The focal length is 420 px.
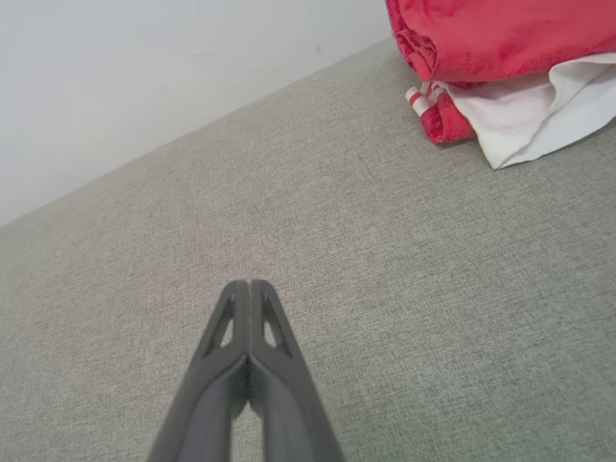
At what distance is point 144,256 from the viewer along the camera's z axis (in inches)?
10.54

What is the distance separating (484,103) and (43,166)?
0.56m

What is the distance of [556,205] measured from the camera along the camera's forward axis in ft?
0.64

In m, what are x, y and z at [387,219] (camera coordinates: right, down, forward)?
(0.040, -0.006, 0.220)

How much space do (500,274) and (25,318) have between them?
0.29 meters

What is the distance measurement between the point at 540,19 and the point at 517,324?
183mm

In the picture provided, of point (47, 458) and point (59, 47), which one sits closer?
point (47, 458)

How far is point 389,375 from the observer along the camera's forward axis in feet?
0.56

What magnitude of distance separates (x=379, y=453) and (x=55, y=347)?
0.646ft

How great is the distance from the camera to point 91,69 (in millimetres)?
506

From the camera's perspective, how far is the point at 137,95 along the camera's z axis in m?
0.54

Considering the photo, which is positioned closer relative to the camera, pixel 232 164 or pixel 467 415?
pixel 467 415

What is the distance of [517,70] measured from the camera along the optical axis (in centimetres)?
22.5

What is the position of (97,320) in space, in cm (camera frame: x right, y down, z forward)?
(-12.7, 5.5, 24.0)

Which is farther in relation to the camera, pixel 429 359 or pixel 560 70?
pixel 560 70

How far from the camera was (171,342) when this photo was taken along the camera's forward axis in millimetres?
211

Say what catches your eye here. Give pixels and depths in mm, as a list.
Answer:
- garment (559, 25): 242 mm

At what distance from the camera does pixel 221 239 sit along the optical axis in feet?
0.83
